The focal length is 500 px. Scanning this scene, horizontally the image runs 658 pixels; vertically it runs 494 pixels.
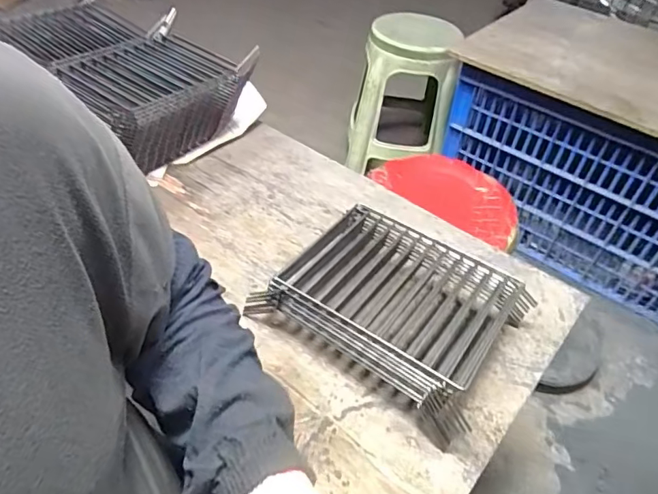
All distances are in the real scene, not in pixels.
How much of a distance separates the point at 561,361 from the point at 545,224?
1.409 ft

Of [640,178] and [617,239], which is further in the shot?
[617,239]

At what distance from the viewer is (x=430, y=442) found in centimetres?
52.4

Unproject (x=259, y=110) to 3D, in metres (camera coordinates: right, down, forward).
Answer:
(-0.131, -0.258, 0.942)

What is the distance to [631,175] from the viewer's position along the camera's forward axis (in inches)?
47.15

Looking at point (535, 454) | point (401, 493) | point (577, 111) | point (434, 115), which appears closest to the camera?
point (401, 493)

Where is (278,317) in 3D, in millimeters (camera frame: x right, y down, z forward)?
(-64, 90, 633)

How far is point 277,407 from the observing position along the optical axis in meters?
0.370

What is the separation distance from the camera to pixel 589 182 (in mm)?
1268

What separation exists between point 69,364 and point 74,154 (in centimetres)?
10.6

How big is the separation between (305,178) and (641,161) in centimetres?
84.4

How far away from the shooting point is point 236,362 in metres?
0.393

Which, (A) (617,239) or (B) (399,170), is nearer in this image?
(B) (399,170)

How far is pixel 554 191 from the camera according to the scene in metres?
1.349

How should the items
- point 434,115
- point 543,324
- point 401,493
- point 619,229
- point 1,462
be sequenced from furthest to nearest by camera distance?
point 434,115 → point 619,229 → point 543,324 → point 401,493 → point 1,462

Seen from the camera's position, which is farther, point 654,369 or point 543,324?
point 654,369

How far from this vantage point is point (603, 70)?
1276mm

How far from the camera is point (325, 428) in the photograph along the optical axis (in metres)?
0.530

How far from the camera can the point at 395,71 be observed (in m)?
1.494

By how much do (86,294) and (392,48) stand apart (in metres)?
1.379

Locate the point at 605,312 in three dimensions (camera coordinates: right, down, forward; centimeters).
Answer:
(76.6, 18.1, 135.7)

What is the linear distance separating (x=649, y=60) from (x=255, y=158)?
1188 millimetres

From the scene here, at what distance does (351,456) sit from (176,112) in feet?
1.907
